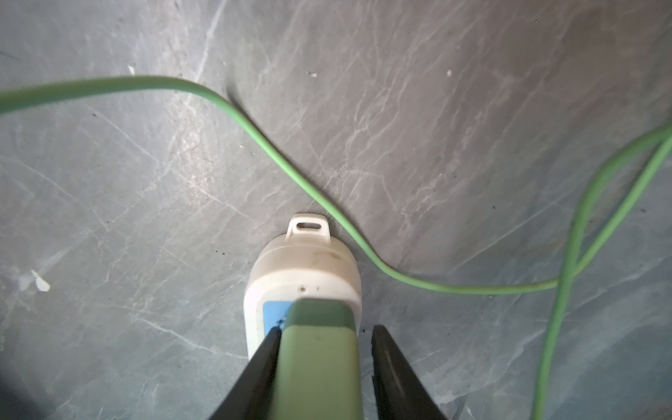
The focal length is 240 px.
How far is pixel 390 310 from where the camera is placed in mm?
138

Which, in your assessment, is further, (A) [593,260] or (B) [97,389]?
(B) [97,389]

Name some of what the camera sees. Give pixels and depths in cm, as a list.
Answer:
- green plug (317, 363): 7.3 cm
- strip (301, 268): 9.3 cm

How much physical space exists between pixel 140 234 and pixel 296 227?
0.263 feet

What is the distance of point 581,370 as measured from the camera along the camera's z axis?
15.9cm

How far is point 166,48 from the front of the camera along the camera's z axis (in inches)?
3.47

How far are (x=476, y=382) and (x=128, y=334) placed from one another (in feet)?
0.757

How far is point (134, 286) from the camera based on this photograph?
5.17 inches

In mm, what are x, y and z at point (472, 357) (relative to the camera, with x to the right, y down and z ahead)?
(94, 93, 154)

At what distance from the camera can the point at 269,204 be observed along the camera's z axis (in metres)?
0.112

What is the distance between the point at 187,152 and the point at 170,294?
80 millimetres

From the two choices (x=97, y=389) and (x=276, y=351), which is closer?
(x=276, y=351)

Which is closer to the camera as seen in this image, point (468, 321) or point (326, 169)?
point (326, 169)

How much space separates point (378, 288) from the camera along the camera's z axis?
132 millimetres

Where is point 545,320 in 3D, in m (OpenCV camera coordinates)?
(0.130, 0.065, 0.141)

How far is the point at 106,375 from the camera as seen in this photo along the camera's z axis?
0.525 feet

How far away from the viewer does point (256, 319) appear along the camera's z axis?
0.329 feet

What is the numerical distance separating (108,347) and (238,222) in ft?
0.420
